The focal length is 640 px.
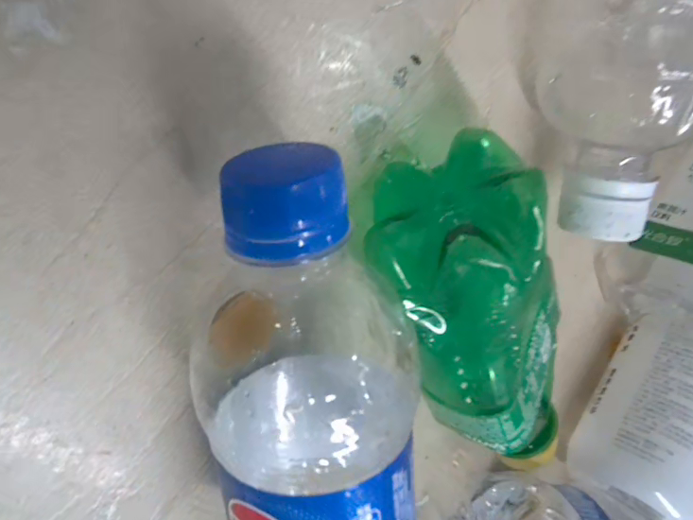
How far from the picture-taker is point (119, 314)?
6.52 inches

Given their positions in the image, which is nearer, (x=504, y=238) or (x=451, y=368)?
(x=504, y=238)

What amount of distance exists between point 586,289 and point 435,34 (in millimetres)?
174

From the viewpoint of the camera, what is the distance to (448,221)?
19.1cm

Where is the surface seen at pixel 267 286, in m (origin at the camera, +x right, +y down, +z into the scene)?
(-0.020, 0.006, 0.152)

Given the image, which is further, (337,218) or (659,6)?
(659,6)

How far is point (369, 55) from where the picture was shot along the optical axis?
20.0 centimetres

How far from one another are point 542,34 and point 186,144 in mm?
148

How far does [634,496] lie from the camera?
0.324 meters

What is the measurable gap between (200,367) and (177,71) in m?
0.071

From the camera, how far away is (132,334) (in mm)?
170

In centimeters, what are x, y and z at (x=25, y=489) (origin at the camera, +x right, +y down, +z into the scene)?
(-8.7, 5.8, 16.0)

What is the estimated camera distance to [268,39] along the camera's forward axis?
17.4 centimetres

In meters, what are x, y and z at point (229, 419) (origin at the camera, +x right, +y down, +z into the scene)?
(-0.029, 0.036, 0.150)

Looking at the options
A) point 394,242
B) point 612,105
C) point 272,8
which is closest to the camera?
point 272,8

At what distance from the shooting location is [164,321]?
0.176 meters

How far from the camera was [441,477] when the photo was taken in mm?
299

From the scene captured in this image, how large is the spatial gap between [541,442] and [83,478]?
0.193 m

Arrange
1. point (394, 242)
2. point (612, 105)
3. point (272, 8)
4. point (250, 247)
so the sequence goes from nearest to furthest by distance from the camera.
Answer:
point (250, 247) < point (272, 8) < point (394, 242) < point (612, 105)

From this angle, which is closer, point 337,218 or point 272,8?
point 337,218

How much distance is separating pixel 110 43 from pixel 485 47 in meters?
0.142

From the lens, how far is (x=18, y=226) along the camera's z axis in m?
0.141

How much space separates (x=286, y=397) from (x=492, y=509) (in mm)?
168
